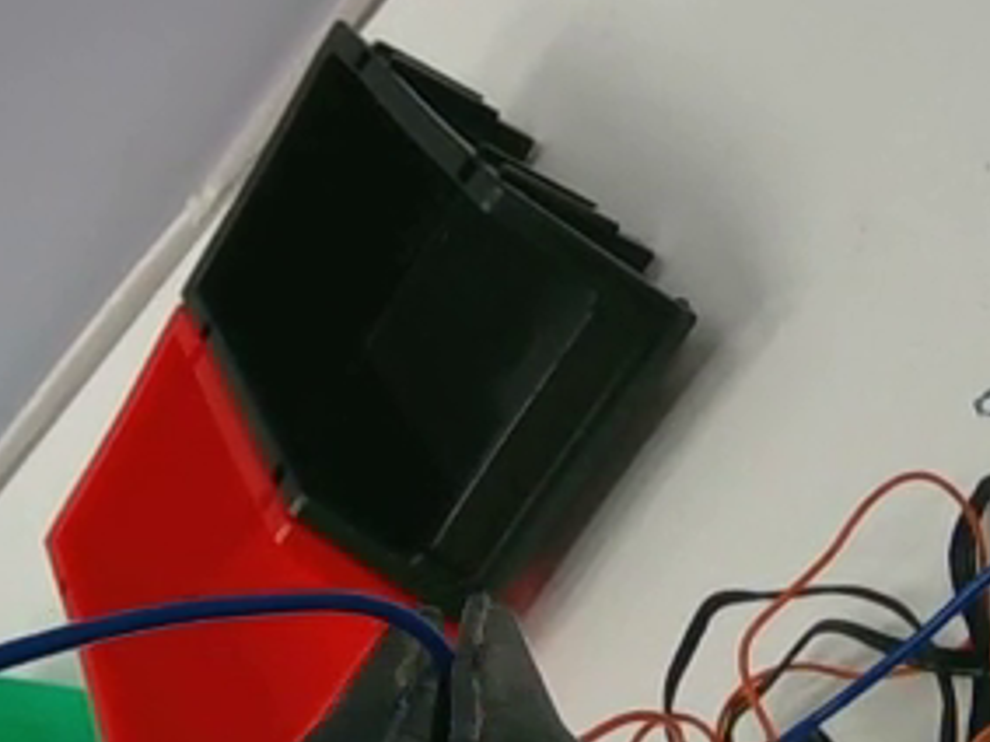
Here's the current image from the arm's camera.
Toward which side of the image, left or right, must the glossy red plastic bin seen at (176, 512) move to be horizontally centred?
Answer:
right
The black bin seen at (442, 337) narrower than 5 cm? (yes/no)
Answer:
no
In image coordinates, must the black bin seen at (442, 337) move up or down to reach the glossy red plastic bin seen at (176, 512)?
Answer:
down
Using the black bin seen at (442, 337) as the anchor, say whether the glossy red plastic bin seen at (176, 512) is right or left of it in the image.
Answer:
left
